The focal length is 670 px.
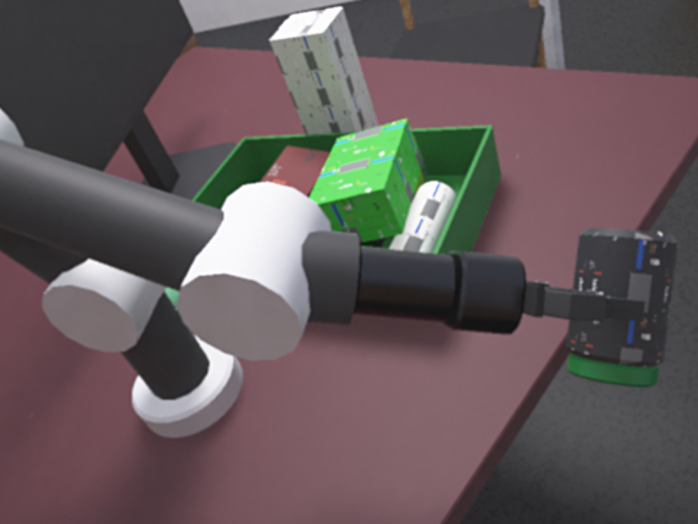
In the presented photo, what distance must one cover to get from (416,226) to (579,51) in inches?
86.40

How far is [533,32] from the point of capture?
1850 mm

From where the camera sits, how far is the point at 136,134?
1.007 metres

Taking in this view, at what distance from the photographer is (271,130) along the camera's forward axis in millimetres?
1164

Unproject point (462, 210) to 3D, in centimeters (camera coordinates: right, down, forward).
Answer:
(12.6, -5.7, 74.3)

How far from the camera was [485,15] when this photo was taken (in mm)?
2025

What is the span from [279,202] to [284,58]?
46.3cm

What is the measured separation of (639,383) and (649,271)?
83 mm

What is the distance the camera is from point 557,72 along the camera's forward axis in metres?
1.020

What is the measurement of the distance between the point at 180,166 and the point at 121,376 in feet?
1.503

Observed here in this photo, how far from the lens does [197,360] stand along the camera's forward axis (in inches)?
27.22

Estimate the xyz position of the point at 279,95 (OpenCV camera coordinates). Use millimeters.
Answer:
(-130, -313, 1259)

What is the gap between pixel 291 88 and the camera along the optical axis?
0.918 metres

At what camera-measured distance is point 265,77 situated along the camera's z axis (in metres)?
1.346

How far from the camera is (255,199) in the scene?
48.6cm

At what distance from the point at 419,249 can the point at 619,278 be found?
0.888 ft

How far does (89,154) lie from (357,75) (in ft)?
1.234

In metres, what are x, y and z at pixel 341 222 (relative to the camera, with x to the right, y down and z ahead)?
(-0.008, -0.044, 0.739)
